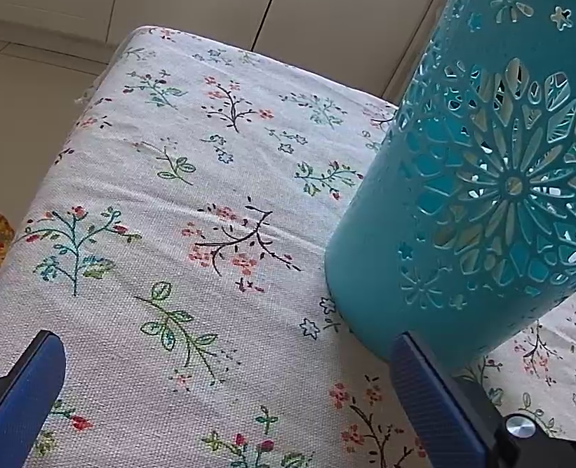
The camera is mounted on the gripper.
**Question:** Does the camera see pixel (156, 127) from a shorter distance than pixel (159, 269)? Answer yes or no.
**Answer:** No

**Question:** Verify: pixel (422, 61) has smaller depth from the camera than pixel (84, 389). Answer yes or no.
**Answer:** No

**Question:** I want to know how far pixel (123, 236) is from the camera. Report lengths in centimetres.
**Answer:** 16.7

**Question:** What depth does the camera see pixel (130, 451) at, in centimetres?
**Answer:** 11.4

